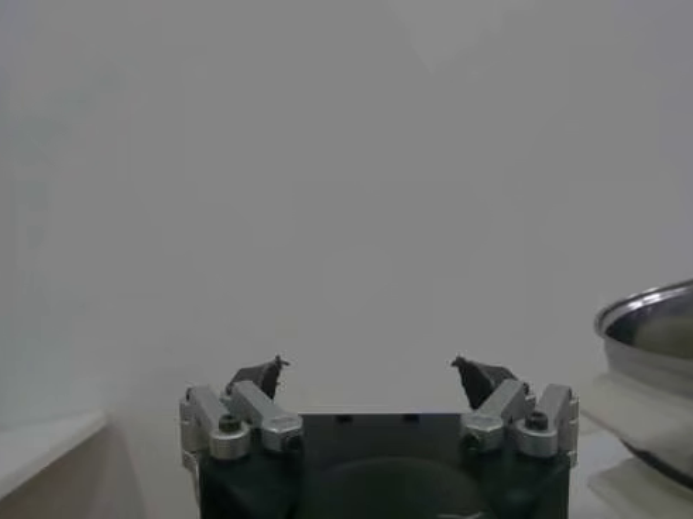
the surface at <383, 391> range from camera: 25 in
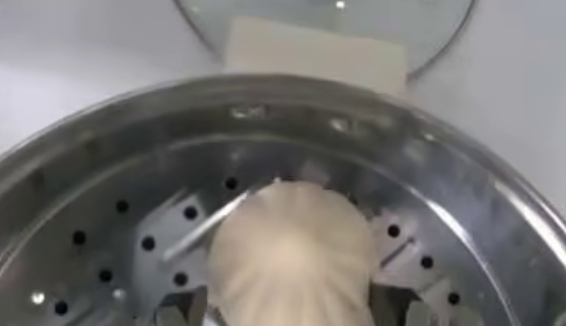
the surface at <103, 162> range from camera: 10 in
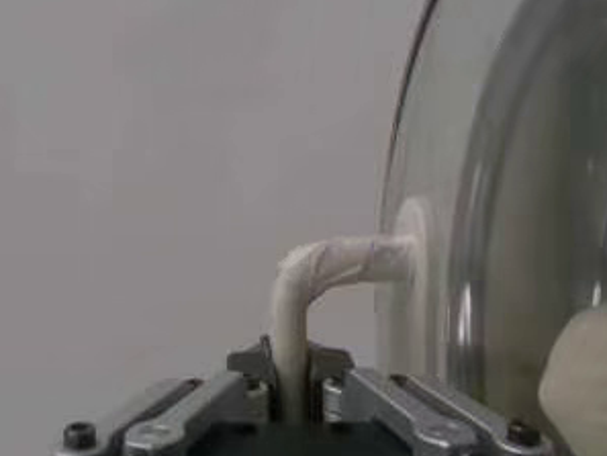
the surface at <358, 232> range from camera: 21 in
